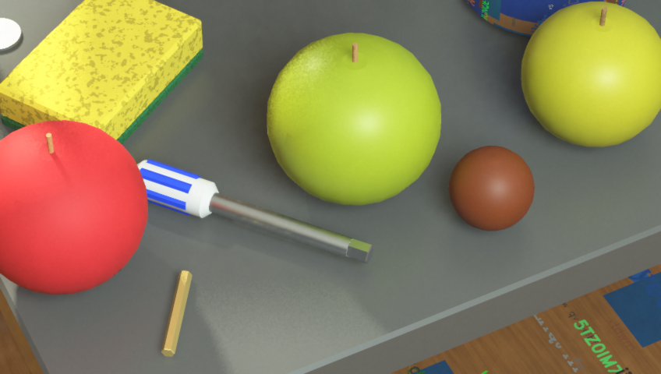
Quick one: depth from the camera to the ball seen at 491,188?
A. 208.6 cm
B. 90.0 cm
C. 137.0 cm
B
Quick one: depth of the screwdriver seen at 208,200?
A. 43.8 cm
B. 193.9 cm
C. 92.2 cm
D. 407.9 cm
C
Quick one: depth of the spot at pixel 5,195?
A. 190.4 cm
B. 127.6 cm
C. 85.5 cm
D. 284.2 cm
C
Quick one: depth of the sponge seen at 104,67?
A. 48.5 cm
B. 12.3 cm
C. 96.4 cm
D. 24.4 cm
C
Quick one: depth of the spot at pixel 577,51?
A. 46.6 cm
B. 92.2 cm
B
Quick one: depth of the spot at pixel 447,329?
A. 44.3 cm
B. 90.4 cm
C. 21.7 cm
B
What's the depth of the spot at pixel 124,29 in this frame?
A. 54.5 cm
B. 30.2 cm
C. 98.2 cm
C
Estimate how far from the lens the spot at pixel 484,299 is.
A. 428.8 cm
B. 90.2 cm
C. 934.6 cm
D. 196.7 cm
B
